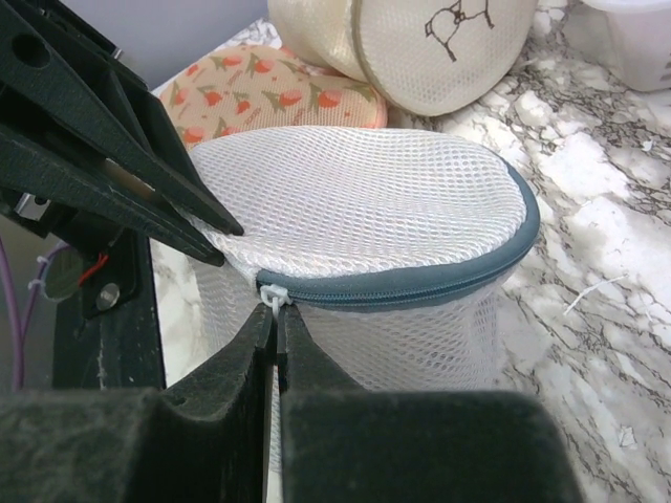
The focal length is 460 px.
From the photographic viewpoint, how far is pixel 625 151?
12.74 inches

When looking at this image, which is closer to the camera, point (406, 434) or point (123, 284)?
point (406, 434)

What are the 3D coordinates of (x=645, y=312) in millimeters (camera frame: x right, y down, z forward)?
(175, 35, 271)

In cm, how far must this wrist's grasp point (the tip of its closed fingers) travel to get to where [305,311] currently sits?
1.1

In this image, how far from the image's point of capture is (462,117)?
391 mm

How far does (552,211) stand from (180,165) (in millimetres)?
258

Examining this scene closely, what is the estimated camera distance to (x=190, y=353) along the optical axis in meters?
0.38

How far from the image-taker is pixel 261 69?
18.56 inches

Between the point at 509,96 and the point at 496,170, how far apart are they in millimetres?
241

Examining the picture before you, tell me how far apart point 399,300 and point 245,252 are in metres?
0.05

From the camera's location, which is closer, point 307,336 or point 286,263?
point 307,336

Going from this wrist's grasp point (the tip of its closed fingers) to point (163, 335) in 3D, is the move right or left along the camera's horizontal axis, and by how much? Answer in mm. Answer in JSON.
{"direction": "left", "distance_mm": 136}

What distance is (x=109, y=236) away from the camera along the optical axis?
1.550 ft

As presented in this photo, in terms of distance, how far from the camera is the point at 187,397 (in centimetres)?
7.0

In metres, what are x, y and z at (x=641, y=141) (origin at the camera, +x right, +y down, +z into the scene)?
(0.205, -0.074, 0.323)

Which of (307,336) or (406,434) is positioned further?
(307,336)

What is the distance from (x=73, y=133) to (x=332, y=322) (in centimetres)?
9.7

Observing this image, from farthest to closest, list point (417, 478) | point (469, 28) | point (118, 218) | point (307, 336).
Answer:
point (469, 28) > point (118, 218) > point (307, 336) > point (417, 478)

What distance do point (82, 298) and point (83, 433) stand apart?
496 millimetres

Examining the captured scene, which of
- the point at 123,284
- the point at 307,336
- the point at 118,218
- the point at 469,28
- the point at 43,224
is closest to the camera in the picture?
the point at 307,336

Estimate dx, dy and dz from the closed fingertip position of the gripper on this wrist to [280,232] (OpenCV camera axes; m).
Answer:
(0.001, -0.026, 0.004)

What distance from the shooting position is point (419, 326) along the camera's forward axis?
15.1cm

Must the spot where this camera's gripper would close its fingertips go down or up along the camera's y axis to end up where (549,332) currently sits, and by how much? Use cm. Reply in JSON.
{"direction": "down", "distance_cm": 3.0}

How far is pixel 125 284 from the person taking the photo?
1.444ft

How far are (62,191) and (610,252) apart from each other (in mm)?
301

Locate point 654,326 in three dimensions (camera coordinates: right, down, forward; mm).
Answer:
(177, 42, 266)

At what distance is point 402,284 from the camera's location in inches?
5.39
